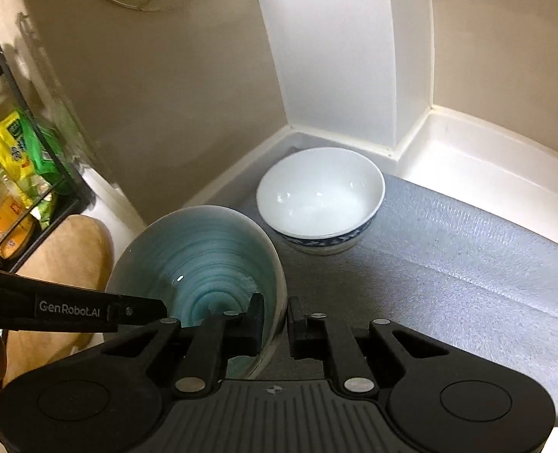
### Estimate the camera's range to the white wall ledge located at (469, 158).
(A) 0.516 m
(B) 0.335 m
(B) 0.335 m

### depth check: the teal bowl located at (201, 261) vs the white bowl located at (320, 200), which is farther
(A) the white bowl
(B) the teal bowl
(A) the white bowl

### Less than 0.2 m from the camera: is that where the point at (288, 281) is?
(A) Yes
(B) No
(B) No

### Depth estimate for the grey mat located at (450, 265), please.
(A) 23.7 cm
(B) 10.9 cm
(A) 23.7 cm

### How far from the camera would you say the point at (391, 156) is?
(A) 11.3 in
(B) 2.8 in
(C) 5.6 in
(A) 11.3 in

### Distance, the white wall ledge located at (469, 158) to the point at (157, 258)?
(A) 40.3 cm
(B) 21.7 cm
(A) 40.3 cm

